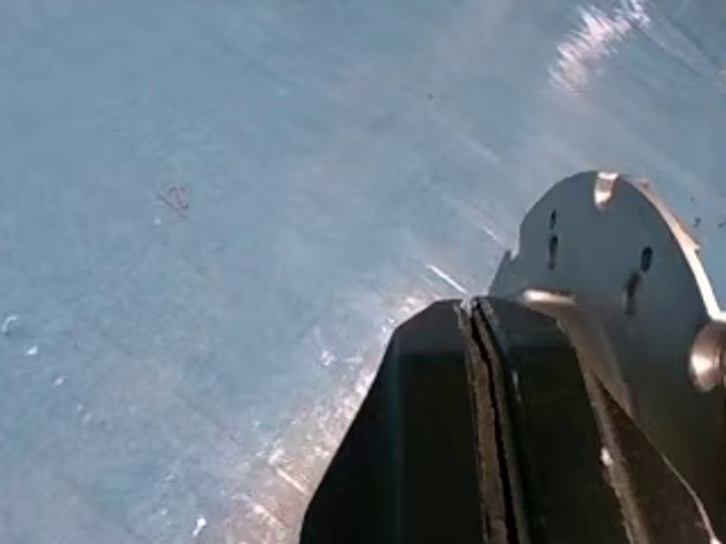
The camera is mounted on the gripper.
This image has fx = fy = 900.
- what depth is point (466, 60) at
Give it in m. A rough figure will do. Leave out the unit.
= 0.36
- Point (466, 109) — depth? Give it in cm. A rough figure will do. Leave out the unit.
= 34
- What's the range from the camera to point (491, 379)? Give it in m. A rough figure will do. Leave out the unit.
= 0.08
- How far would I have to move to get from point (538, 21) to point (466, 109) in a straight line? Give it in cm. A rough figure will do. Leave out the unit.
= 13
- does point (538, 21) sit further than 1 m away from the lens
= Nope.
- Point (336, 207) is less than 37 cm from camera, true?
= Yep.
